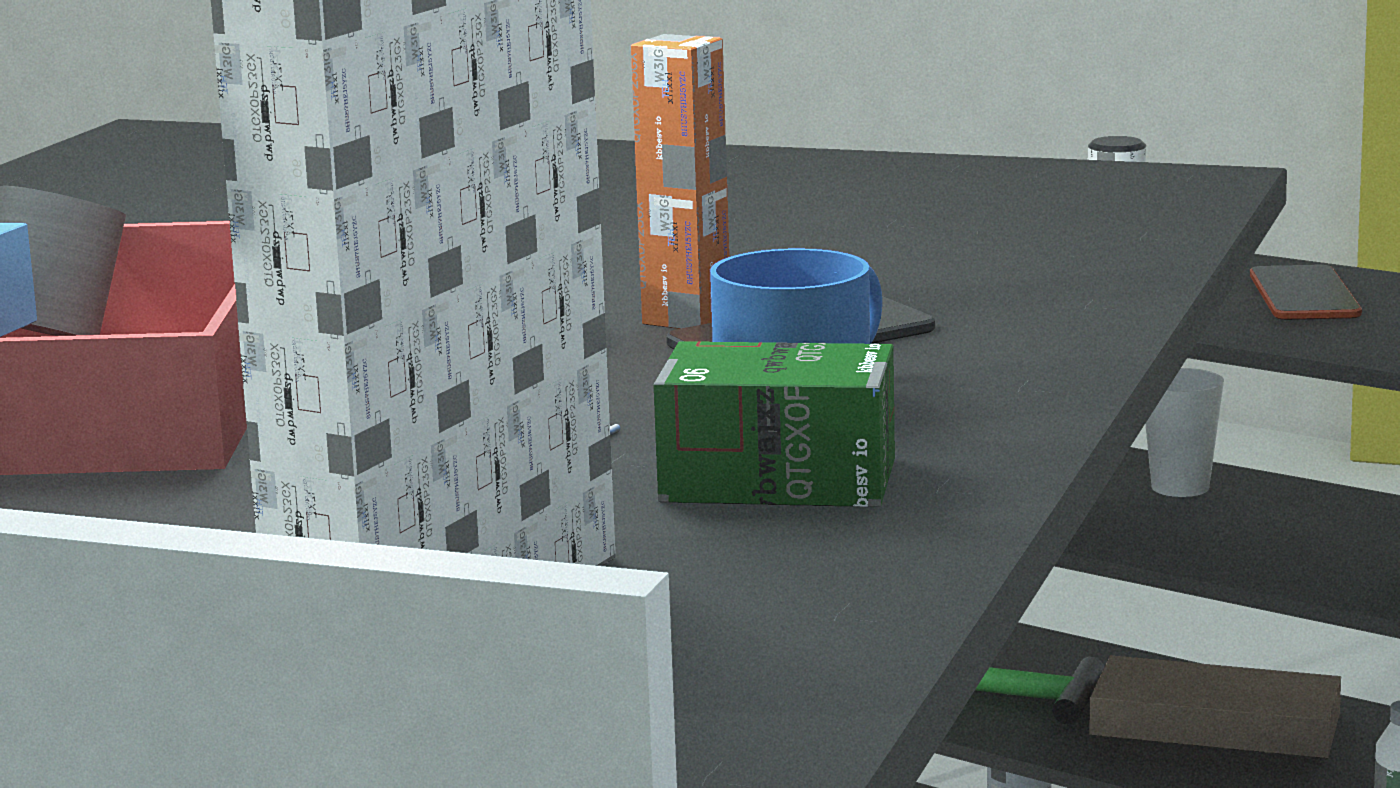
How far is the box @ (775,423) from where the picture was taken, in m? Leave out the unit.
1.41
Give me the depth of the spot at pixel (461,534). I need it in m. Leave out the unit.
1.23
What's the straight distance from the spot at pixel (712,201) over to the box @ (775,423), in m? Leave out the unit.
0.35
The spot at pixel (712,201) vs the spot at pixel (286,113), which is nearer the lens?
spot at pixel (286,113)
As seen in the photo, which lies farther from the camera: the spot at pixel (537,343) or the spot at pixel (911,154)?
spot at pixel (911,154)
Depth reading at the spot at pixel (955,121), in m? Leave out the unit.
4.49
